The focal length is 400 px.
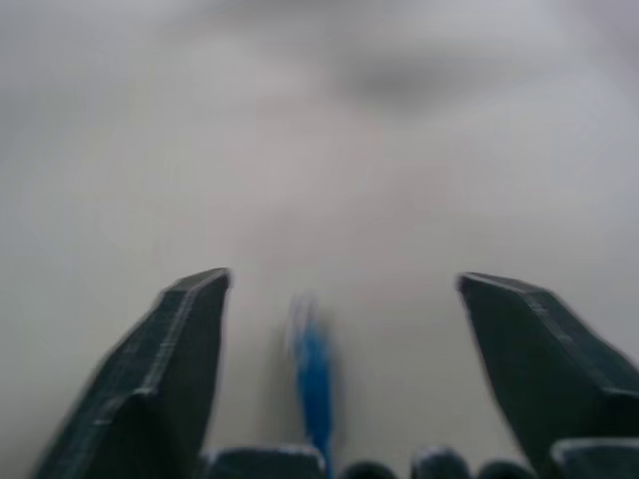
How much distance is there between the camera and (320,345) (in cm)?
11.4

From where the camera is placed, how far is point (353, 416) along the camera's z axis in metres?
0.107

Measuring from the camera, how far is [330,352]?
11.5cm

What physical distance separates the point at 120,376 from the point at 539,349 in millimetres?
69

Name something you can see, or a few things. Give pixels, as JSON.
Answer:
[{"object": "blue Ethernet cable", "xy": [313, 364]}]

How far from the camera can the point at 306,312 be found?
119mm

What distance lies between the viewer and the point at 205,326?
7.7cm

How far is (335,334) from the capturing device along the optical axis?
0.117 meters

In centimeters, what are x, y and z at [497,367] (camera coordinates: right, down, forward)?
(3.8, 2.7, 8.1)

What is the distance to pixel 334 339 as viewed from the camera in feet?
0.381

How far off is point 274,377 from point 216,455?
0.191ft

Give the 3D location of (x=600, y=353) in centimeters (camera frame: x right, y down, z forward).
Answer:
(4.6, 1.8, 6.2)

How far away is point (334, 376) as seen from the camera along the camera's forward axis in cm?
11.2

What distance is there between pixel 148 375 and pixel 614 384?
70mm
